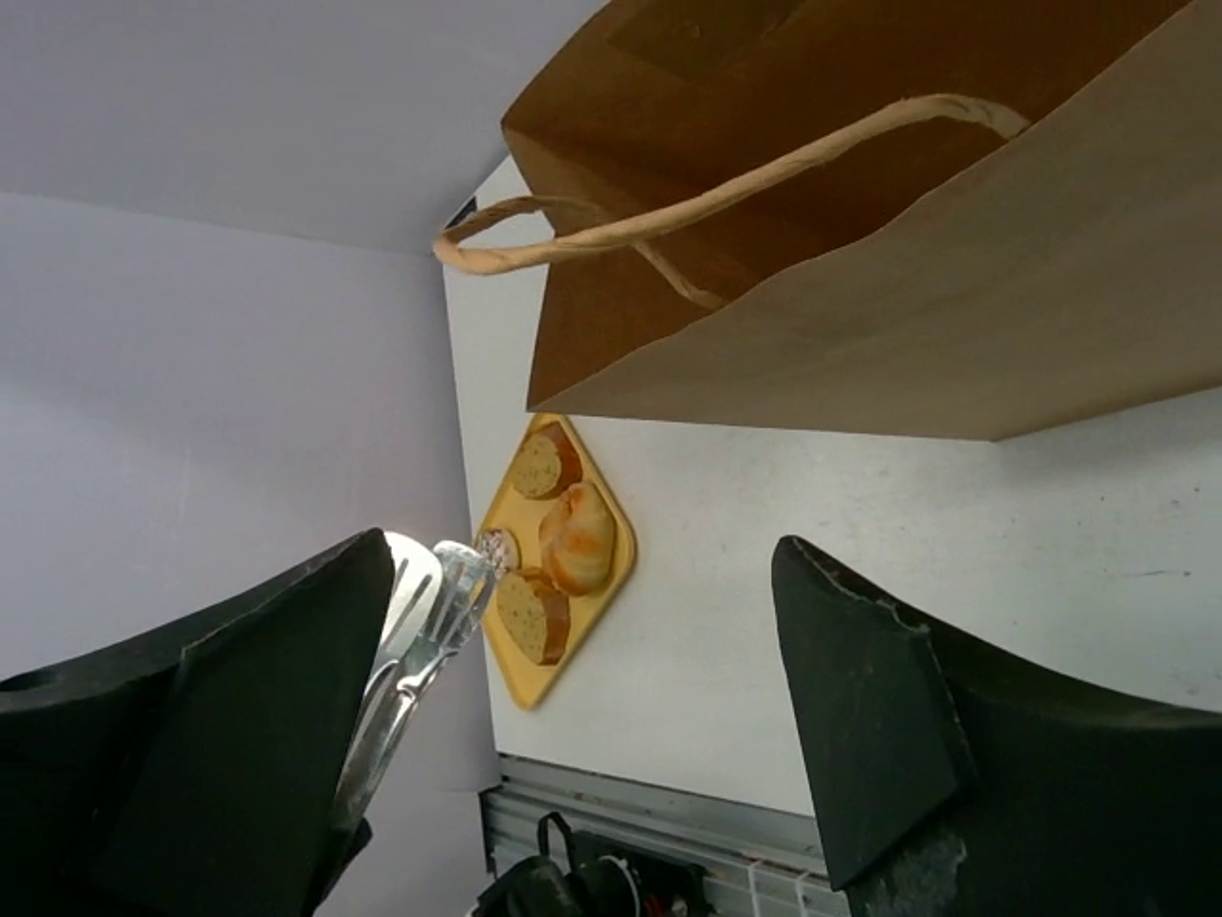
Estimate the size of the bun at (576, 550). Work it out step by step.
Actual size ≈ 10.8 cm
Opposite edges: (576, 484), (576, 595)
Size in the image = 595 − 484 = 111 px
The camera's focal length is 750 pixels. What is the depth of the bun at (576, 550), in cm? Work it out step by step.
Distance = focal length × actual size ÷ size in the image = 750 × 10.8 ÷ 111 = 73.0 cm
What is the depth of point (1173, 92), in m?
0.124
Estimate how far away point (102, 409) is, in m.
0.801
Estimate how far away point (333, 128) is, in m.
0.799
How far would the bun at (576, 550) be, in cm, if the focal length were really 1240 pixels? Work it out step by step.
Distance = focal length × actual size ÷ size in the image = 1240 × 10.8 ÷ 111 = 120.6 cm
